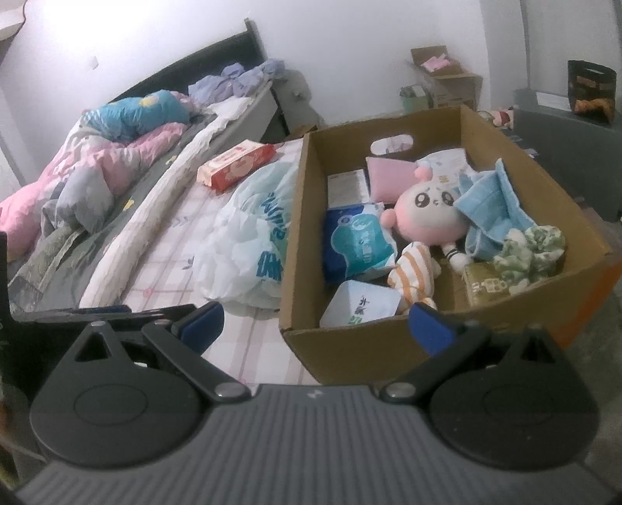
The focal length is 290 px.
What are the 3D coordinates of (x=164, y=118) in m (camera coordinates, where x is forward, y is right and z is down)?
(1.133, -0.713, -0.568)

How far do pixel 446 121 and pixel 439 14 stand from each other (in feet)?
5.709

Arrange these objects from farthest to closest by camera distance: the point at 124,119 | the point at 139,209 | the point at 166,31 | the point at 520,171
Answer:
the point at 166,31 > the point at 124,119 > the point at 139,209 > the point at 520,171

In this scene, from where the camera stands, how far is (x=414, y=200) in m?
0.339

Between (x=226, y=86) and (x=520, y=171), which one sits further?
(x=226, y=86)

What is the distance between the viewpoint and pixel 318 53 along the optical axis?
171.7cm

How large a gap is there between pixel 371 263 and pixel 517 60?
165.2cm

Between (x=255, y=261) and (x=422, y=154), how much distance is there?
1.192ft

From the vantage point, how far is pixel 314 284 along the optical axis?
0.288m

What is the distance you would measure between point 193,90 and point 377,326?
7.118ft

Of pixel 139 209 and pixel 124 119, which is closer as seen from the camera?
pixel 139 209

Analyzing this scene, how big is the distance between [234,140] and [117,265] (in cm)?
80.4

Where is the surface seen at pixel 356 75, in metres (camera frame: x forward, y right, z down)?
(1.802, 0.275, -1.169)

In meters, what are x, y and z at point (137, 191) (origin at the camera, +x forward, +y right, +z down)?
(0.783, -0.572, -0.156)

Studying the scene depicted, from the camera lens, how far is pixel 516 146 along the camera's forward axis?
293 millimetres

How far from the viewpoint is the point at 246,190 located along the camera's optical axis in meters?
0.390

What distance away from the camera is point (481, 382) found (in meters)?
0.054

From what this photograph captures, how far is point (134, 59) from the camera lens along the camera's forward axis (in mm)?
1736

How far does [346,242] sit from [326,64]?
1.876 m

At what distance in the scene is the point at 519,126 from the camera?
0.825 meters

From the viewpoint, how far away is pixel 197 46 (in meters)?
1.695

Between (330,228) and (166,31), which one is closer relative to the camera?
(330,228)

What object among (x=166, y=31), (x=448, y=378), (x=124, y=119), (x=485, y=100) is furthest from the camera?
(x=166, y=31)
